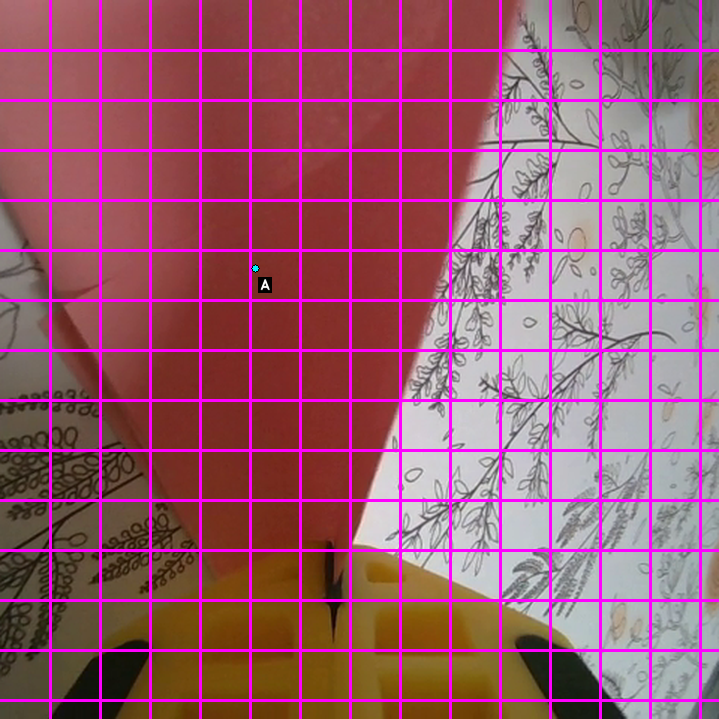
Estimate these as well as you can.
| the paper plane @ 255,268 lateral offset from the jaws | 0.012m left |
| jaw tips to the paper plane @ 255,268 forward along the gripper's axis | 0.016m |
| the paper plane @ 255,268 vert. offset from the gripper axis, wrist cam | 0.046m up |
